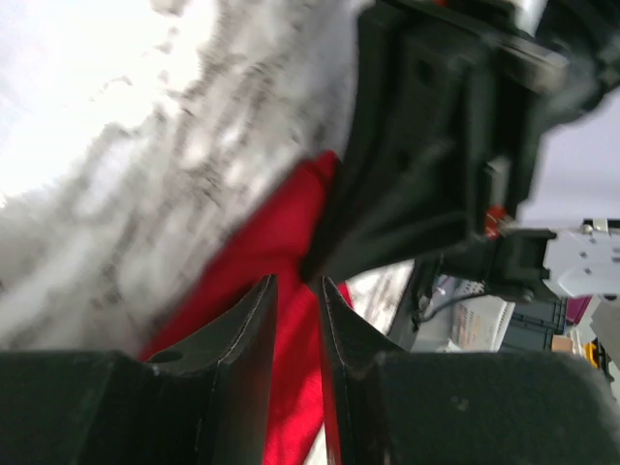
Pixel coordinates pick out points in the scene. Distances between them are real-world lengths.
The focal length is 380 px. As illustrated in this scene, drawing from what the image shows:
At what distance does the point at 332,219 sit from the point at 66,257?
0.352 ft

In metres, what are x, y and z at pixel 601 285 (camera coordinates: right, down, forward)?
(0.297, 0.050, 0.387)

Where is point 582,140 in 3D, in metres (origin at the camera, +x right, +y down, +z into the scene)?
(0.450, -0.160, 0.625)

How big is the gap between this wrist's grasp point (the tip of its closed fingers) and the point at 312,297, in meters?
0.052

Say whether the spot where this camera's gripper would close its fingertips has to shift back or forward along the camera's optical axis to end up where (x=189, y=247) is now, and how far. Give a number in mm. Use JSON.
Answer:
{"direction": "back", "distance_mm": 23}

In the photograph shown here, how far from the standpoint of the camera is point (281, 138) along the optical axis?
159mm

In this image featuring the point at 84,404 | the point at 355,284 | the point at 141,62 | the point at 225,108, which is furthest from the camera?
the point at 355,284

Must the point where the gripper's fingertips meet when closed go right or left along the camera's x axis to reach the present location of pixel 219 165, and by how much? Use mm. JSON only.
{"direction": "left", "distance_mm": 26}

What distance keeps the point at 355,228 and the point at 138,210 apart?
0.283 feet

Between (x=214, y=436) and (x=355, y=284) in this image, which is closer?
(x=214, y=436)

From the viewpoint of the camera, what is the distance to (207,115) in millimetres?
121

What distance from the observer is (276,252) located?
16.0cm

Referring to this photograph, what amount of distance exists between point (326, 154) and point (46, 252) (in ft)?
0.419

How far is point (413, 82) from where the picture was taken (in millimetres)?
123

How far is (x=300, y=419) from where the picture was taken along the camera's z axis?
213 millimetres

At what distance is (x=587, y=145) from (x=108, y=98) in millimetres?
750

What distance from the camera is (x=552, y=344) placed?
219.4 cm

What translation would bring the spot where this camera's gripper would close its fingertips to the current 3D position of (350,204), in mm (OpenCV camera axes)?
(23, -33, 15)

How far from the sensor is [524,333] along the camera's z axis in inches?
87.87

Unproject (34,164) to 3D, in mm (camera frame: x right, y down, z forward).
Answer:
(-60, -16, 81)

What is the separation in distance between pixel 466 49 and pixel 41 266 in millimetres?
124

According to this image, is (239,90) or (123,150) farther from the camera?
(239,90)

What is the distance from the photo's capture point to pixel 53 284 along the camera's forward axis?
0.090m

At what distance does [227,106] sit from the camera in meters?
0.128

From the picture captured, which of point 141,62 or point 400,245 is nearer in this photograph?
point 141,62

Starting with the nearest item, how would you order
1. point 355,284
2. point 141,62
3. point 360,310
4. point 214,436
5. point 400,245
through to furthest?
point 214,436
point 141,62
point 400,245
point 355,284
point 360,310
